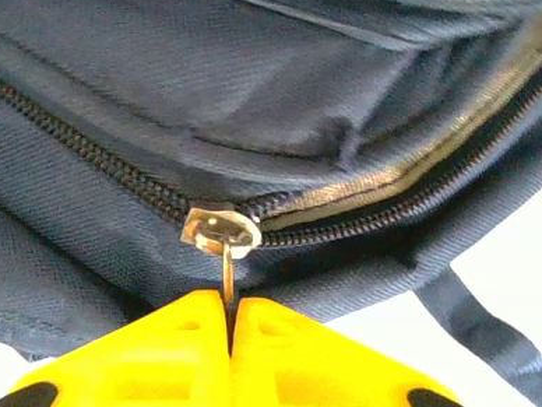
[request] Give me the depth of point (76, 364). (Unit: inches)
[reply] 2.7 in
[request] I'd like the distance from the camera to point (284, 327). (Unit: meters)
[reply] 0.083 m
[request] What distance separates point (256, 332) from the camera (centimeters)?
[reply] 8.0 cm
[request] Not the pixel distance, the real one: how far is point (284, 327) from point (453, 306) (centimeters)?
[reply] 20.4 cm
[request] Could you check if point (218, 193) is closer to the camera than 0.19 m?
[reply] yes
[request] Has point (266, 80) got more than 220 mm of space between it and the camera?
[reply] no
